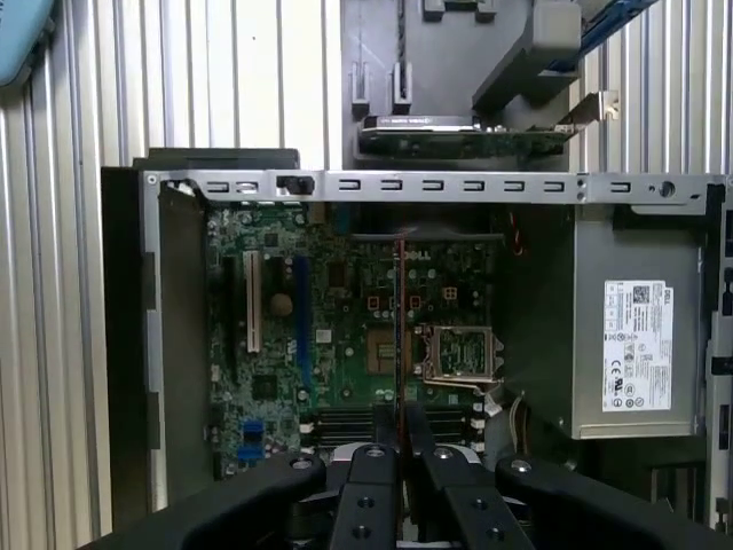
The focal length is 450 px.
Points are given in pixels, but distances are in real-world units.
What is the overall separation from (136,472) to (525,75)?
1.168ft

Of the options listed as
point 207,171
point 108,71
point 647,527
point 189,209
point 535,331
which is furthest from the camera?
point 108,71

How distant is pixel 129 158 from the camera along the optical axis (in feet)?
1.304

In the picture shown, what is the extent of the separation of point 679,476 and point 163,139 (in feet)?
1.515

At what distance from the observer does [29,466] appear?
40.7 centimetres

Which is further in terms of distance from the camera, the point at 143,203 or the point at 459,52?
the point at 459,52

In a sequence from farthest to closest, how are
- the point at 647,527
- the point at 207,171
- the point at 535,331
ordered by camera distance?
the point at 535,331, the point at 207,171, the point at 647,527

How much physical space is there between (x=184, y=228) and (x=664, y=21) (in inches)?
18.44

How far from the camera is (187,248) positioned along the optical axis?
0.358 meters

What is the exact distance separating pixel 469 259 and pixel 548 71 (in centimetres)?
16.7

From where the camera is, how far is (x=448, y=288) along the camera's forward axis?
0.393m

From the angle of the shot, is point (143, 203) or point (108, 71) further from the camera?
point (108, 71)

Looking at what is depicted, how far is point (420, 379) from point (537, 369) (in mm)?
118

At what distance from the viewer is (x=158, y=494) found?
0.816ft

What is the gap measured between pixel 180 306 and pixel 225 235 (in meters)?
0.096

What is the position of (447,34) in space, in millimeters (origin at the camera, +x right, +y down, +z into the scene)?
(71, -217, 398)

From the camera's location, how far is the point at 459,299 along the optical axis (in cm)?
40.3

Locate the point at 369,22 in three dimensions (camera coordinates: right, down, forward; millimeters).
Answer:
(2, -227, 395)

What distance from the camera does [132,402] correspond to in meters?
0.242

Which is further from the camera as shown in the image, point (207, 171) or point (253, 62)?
point (253, 62)

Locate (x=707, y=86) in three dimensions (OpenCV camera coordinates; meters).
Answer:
(0.319, -0.182, 0.421)

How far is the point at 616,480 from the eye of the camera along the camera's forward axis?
0.382 m

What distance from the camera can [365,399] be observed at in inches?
15.95
